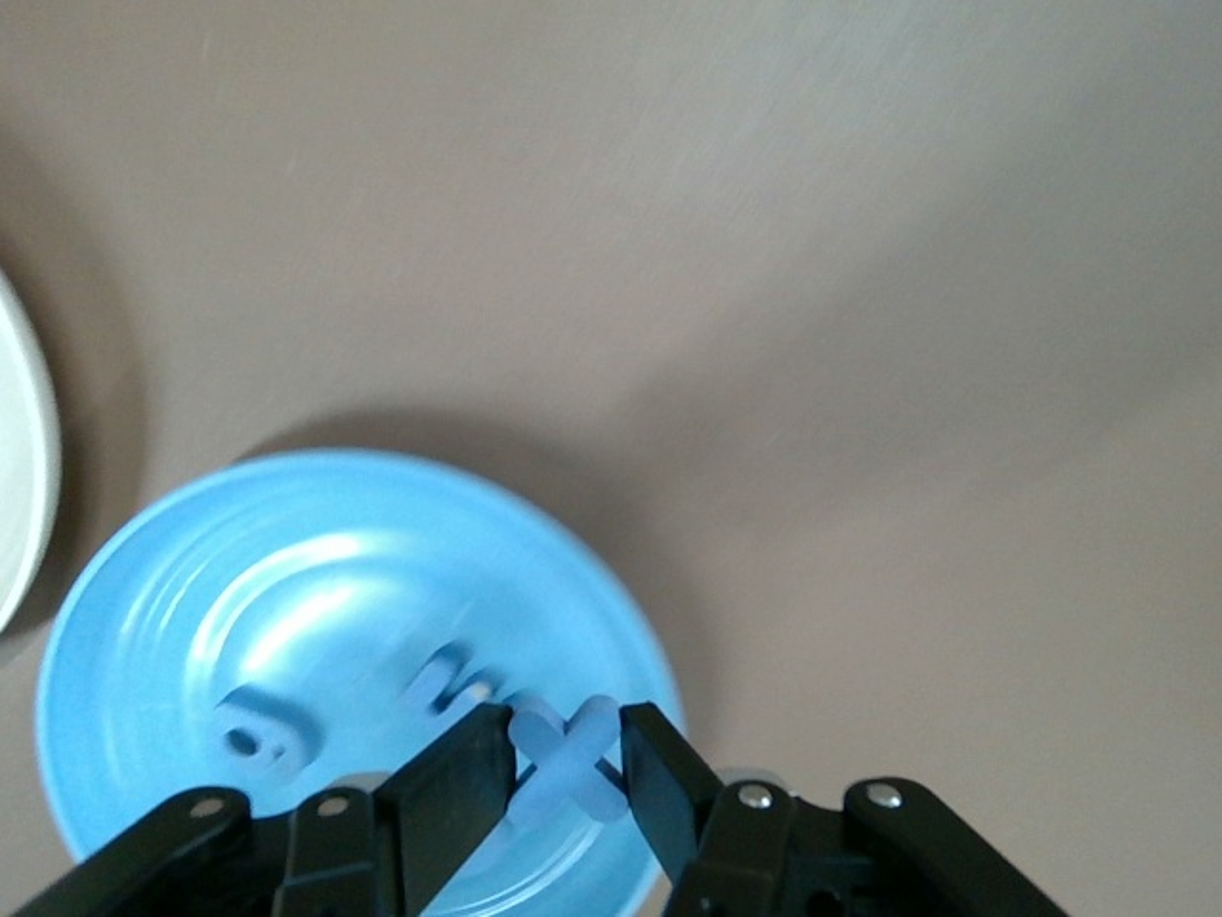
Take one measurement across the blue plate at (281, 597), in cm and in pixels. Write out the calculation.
Actual size ≈ 17.4 cm
Opposite edges: (38, 688), (598, 561)
Size in the image = √((598 − 38)² + (688 − 561)²) = 574 px
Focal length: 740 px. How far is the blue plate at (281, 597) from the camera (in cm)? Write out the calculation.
Depth = focal length × actual size / size in the image = 740 × 17.4 / 574 = 22.4 cm
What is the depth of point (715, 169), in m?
0.21
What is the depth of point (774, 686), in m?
0.25
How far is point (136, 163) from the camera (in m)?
0.21
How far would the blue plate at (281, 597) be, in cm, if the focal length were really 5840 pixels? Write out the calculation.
Depth = focal length × actual size / size in the image = 5840 × 17.4 / 574 = 177.0 cm
